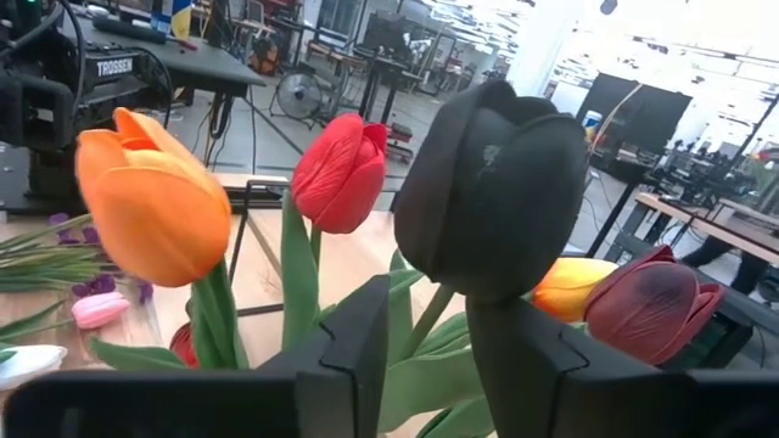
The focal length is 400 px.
Operator: How wide does the red tulip at (338, 170) measure?
A: 0.4 inches B: 2.5 inches C: 0.7 inches D: 1.3 inches
Robot: D
Operator: How far does the red tulip at (338, 170) lie from the point of view of this shot?
A: 5.8 inches B: 12.3 inches
Robot: A
Operator: If I'm looking through this camera, how far away is the orange tulip at (575, 275)?
A: 13.1 inches B: 7.1 inches
Robot: B
